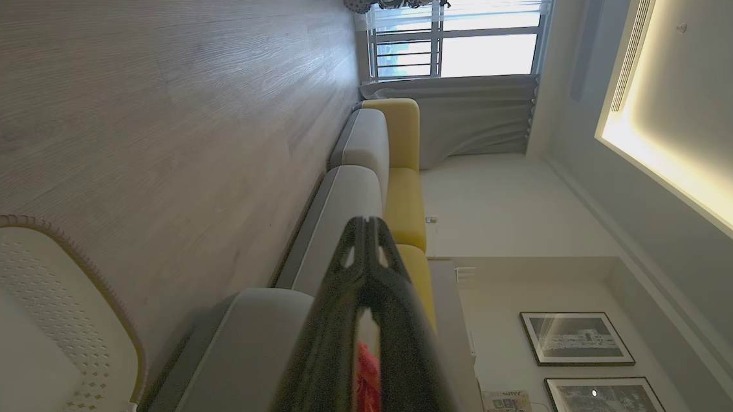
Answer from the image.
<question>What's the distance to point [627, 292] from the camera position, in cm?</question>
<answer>243.9 centimetres.</answer>
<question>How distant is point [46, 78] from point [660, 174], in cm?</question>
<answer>351.7 centimetres.</answer>
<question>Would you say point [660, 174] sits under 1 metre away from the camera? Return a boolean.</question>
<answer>False</answer>
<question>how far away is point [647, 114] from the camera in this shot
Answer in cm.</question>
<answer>270.1 centimetres.</answer>
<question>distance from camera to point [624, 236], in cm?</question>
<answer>274.4 centimetres.</answer>
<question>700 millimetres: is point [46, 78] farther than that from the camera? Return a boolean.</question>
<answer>False</answer>
